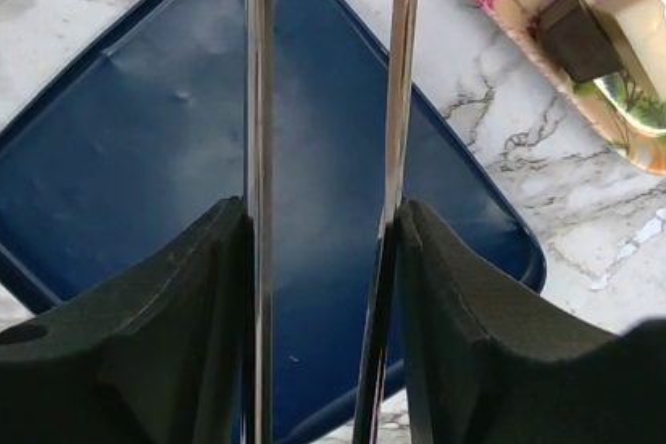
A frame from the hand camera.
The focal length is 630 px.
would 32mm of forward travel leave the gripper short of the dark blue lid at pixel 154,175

Yes

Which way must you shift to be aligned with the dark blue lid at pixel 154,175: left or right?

Left

